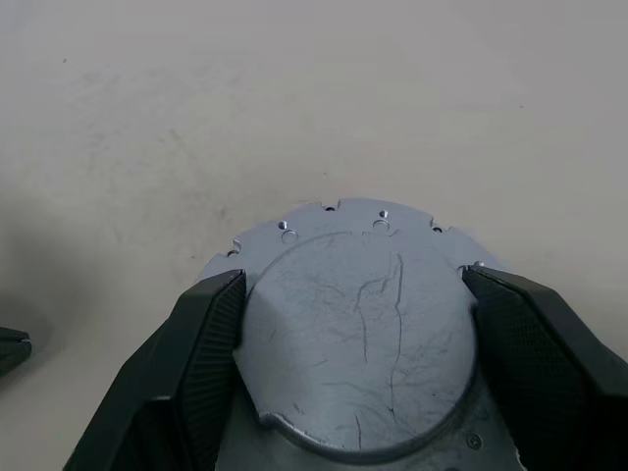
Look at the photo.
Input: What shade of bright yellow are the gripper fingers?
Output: They aren't yellow, the gripper fingers are black.
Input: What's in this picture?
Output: A scuffed, silvery-grey round part with small holes around its flange sits between two black gripper fingers, against a plain pale surface.
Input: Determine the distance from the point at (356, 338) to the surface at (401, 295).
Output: Around 15 millimeters
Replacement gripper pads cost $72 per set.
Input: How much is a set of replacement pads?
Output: $72 per set
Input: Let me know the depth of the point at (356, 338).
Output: Around 85 millimeters
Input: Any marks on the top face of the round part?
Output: Yes, dark scratches and scuffs
